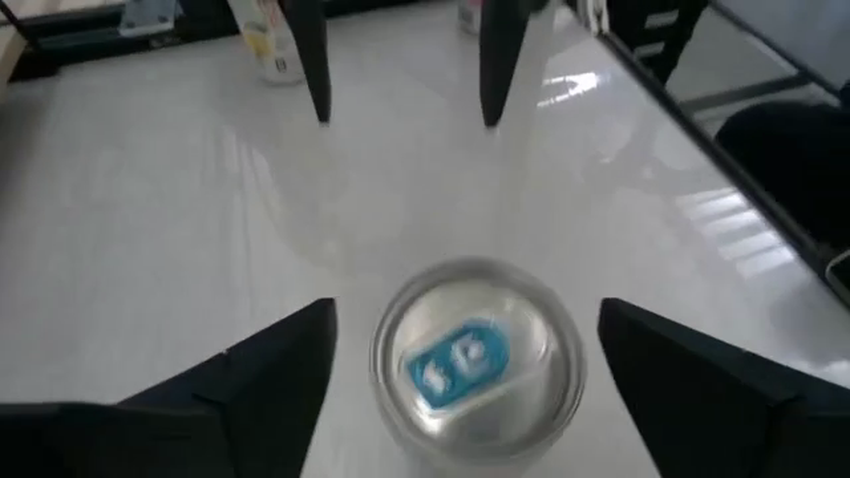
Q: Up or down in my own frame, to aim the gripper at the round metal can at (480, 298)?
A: You'd move down.
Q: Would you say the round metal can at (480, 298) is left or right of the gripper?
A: Right, I think.
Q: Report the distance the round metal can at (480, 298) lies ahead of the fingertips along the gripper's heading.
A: Looks like 0.147 metres.
